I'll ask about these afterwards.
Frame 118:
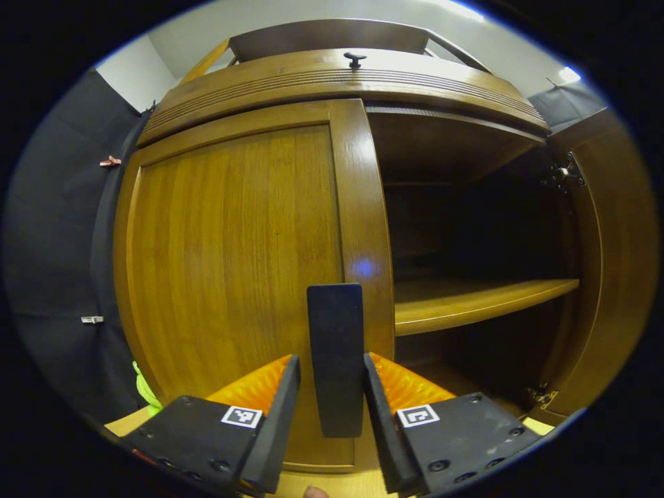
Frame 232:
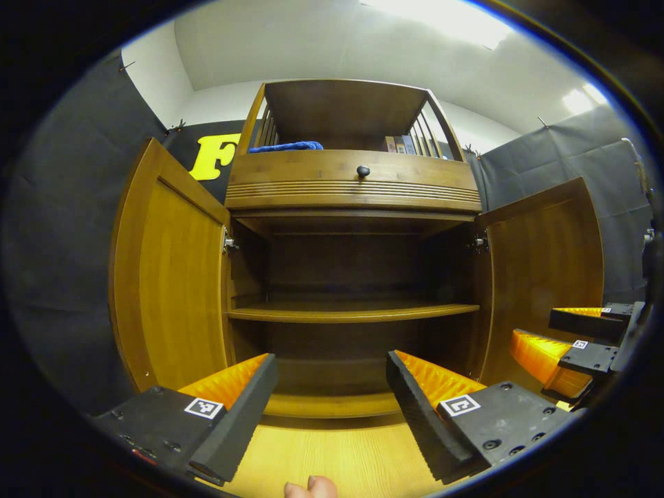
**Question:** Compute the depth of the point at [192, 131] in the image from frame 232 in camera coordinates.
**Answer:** Looks like 911 mm.

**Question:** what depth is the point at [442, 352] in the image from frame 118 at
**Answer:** The depth is 502 mm.

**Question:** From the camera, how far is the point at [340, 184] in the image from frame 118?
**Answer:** Depth: 158 mm.

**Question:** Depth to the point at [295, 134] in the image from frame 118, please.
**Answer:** Close to 161 mm.

